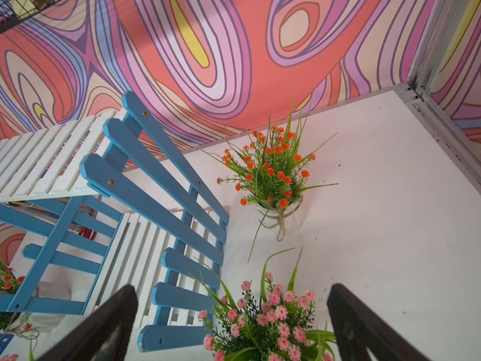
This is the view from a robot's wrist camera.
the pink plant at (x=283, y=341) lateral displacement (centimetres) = right by 4
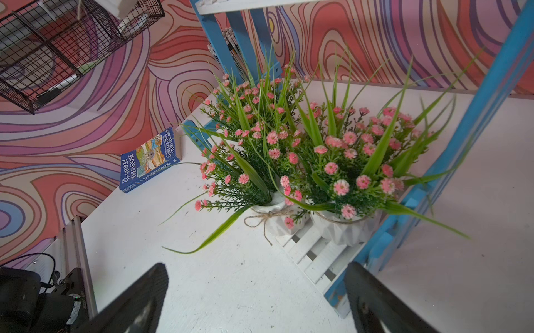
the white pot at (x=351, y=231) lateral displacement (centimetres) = right by 11
